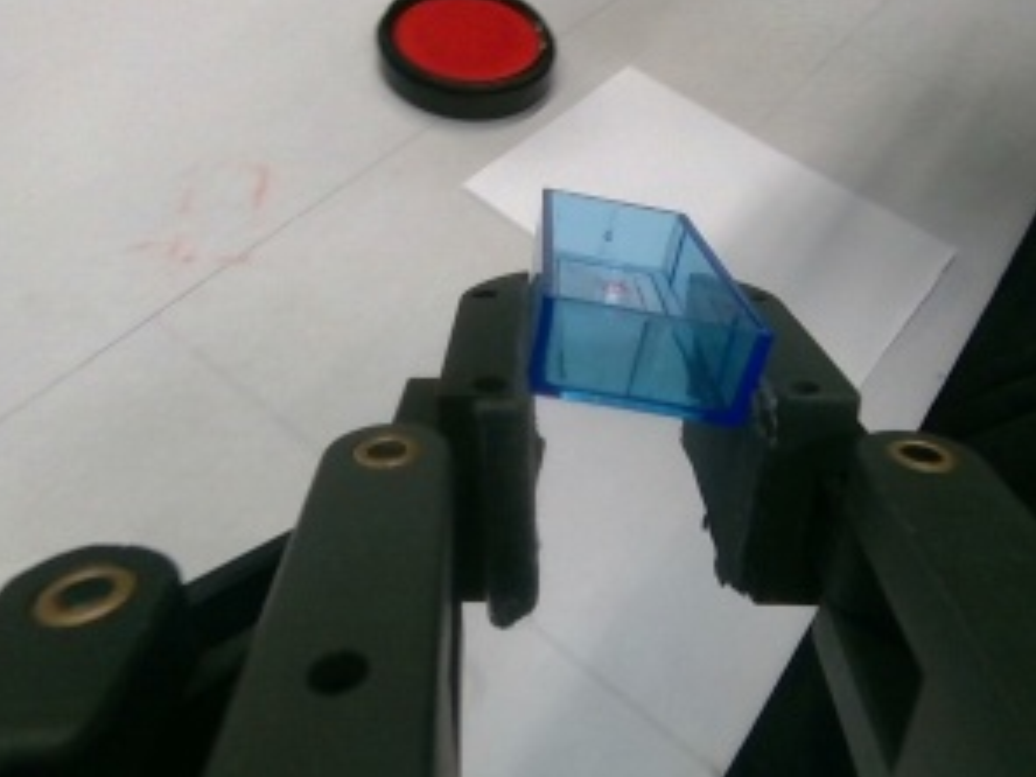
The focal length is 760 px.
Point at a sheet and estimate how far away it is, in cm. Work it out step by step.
Position in the image: (764, 218)
Edge pixels: (543, 130), (901, 328)
Span in pixels = √((901 - 543)² + (328 - 130)²) = 409 px
True span ≈ 14.8 cm
Distance from the camera = focal length · true span / span in pixels = 760 · 14.8 / 409 = 27.5 cm
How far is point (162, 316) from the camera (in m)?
0.223
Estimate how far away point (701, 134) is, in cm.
29.8
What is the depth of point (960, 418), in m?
0.248
